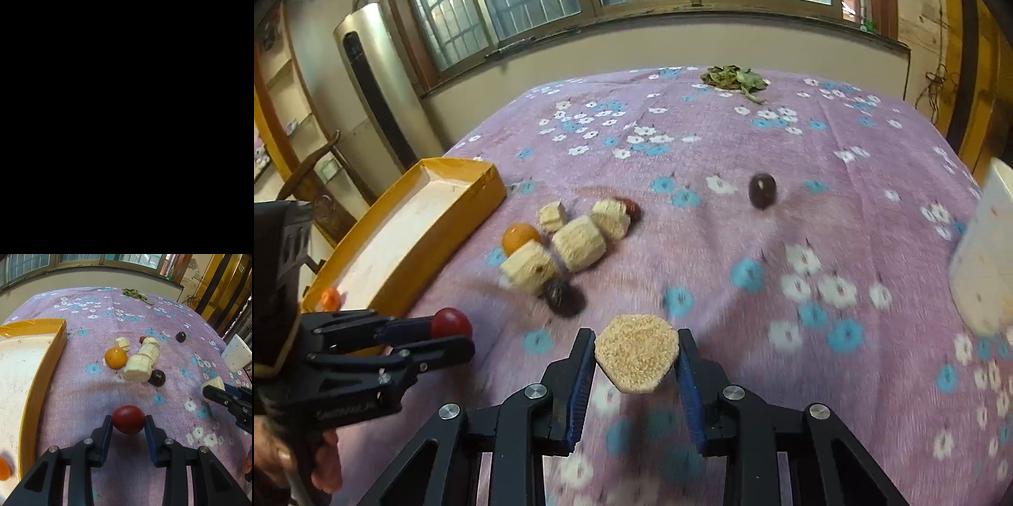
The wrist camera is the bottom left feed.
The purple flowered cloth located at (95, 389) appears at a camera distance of 5.9 in.
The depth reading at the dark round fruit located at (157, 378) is 6.4 in.
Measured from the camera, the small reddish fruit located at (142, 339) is 8.5 in away.
